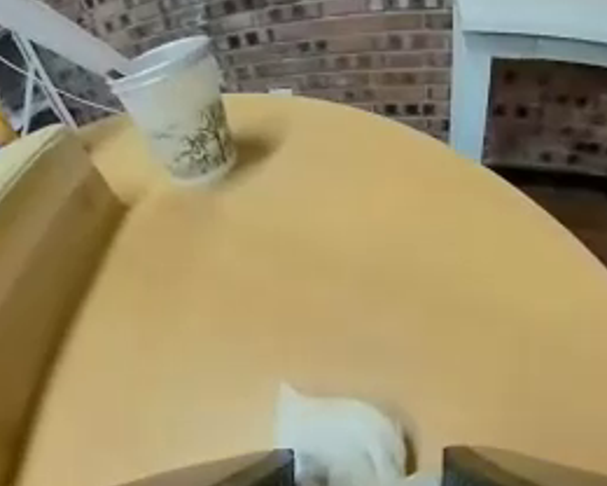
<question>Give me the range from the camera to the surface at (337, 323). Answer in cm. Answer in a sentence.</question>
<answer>Its depth is about 15.9 centimeters.</answer>
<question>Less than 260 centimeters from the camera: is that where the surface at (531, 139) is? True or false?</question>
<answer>True</answer>
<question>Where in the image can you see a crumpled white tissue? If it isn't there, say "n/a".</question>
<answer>(344, 433)</answer>
